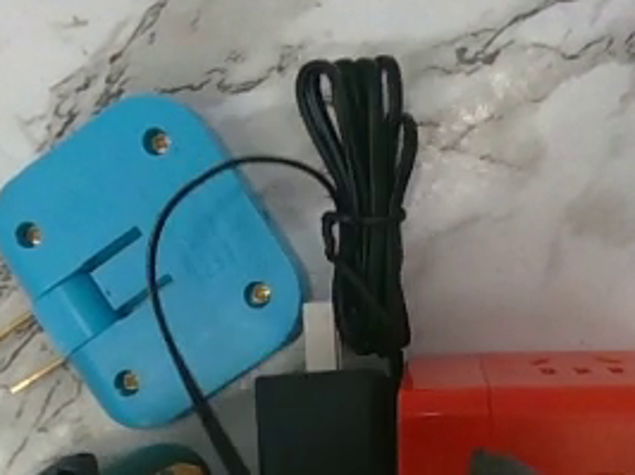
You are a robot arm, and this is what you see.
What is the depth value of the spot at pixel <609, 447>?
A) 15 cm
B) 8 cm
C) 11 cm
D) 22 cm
A) 15 cm
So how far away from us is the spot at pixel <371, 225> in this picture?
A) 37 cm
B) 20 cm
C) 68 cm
B) 20 cm
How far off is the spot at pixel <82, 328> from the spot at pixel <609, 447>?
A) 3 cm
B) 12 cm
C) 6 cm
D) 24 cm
B) 12 cm
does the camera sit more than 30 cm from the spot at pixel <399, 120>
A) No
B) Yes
A) No
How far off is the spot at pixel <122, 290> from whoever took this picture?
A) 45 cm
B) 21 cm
B) 21 cm
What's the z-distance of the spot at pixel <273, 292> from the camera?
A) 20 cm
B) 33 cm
A) 20 cm
